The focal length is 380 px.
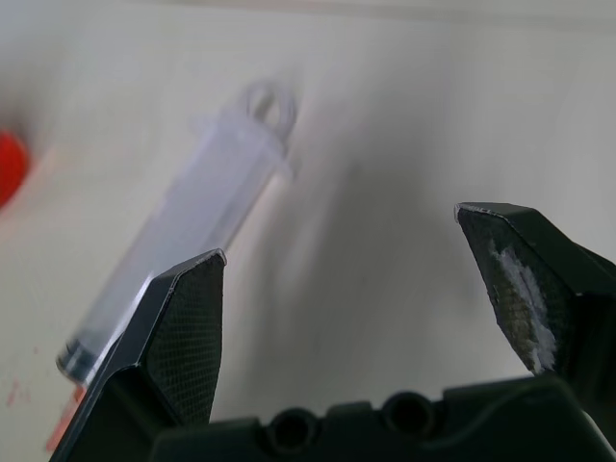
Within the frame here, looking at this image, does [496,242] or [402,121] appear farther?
[402,121]

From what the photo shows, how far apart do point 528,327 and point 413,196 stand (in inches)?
4.01

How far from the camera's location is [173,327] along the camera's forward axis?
0.071 meters

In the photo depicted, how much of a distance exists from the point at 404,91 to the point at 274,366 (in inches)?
5.79

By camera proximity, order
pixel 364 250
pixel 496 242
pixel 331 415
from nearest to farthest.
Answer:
pixel 331 415 → pixel 496 242 → pixel 364 250

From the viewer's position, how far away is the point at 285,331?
0.503 feet

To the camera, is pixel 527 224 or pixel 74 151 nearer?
pixel 527 224

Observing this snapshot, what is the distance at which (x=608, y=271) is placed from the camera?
6.2 centimetres

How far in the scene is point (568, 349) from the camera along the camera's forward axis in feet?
0.205

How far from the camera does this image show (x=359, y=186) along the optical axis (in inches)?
6.93

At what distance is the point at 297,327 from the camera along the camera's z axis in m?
0.153

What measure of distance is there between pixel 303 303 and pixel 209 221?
5.9cm

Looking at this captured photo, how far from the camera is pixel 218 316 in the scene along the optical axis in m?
0.095

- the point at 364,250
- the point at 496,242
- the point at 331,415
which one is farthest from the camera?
the point at 364,250

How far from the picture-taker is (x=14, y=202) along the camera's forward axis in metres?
0.210

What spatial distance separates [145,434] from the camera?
63mm

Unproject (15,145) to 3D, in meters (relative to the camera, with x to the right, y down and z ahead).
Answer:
(-0.170, -0.051, 0.221)

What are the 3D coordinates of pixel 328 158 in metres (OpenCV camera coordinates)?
(0.012, -0.035, 0.184)

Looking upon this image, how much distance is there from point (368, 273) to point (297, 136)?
79mm

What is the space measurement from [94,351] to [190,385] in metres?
0.113

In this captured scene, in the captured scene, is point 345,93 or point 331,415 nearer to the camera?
point 331,415

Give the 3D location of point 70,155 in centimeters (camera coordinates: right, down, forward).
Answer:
(-13.3, -4.4, 21.5)
